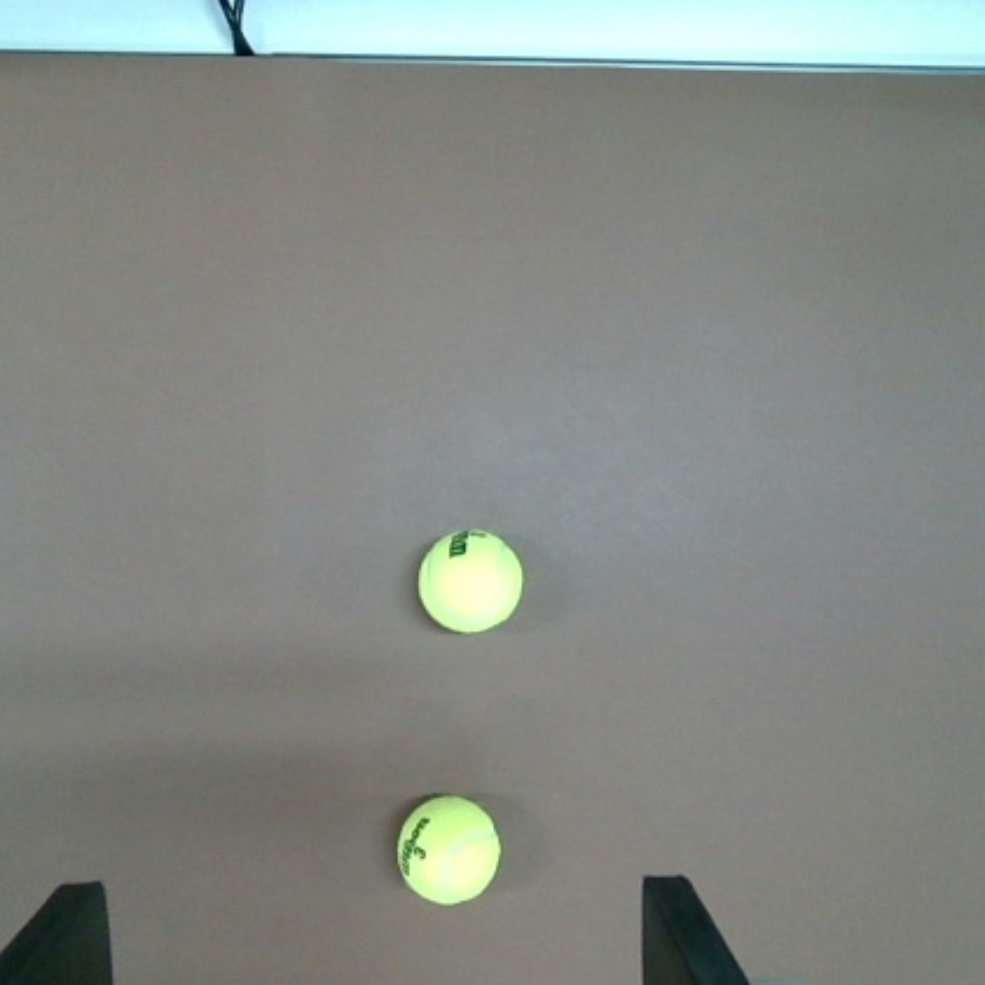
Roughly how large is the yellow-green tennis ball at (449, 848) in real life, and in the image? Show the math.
Physical size ≈ 6.7 cm
Opposite edges: (449, 796), (449, 904)
Size in the image = 904 − 796 = 108 px
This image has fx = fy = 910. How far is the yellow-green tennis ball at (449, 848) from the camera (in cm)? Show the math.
Depth = focal length × physical size ÷ size in the image = 910 × 6.7 ÷ 108 = 56.5 cm
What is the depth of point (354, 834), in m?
0.632
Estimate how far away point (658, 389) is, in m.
0.627
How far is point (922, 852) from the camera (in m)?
0.638
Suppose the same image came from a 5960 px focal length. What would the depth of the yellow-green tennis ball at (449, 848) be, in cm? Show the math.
Depth = focal length × physical size ÷ size in the image = 5960 × 6.7 ÷ 108 = 369.7 cm
